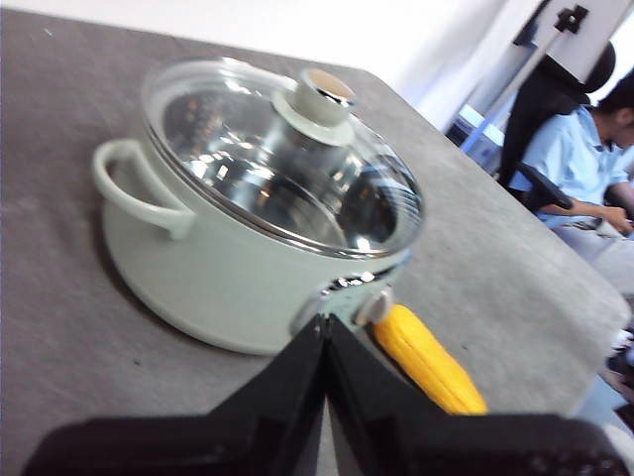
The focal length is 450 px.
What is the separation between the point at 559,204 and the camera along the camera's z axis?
1564mm

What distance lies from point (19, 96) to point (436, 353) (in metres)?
0.495

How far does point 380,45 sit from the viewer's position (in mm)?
1124

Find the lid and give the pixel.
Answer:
[288, 150]

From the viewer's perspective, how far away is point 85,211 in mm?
401

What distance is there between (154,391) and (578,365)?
54.1cm

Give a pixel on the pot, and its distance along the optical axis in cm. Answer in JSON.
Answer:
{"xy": [219, 248], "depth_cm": 27.9}

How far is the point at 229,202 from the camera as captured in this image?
10.52 inches

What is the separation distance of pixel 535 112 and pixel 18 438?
1.727 meters

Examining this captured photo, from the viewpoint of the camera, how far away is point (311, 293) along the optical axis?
0.302 meters

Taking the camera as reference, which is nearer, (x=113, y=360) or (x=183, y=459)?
(x=183, y=459)

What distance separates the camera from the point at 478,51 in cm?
148.7

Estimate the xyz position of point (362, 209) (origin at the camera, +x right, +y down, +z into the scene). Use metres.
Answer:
(0.037, -0.029, 0.444)

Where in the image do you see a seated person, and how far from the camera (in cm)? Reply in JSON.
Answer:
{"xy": [583, 158], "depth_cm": 162.5}

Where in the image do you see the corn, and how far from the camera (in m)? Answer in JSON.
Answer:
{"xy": [429, 360], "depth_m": 0.420}

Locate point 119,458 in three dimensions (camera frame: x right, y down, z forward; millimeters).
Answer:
(-23, 25, 52)

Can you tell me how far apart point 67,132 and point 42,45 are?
180 mm

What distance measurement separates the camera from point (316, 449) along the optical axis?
10.7cm

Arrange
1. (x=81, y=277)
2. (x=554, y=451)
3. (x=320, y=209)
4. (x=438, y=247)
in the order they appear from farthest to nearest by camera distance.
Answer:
(x=438, y=247)
(x=320, y=209)
(x=81, y=277)
(x=554, y=451)

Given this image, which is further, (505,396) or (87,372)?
(505,396)

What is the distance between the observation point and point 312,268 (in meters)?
0.286
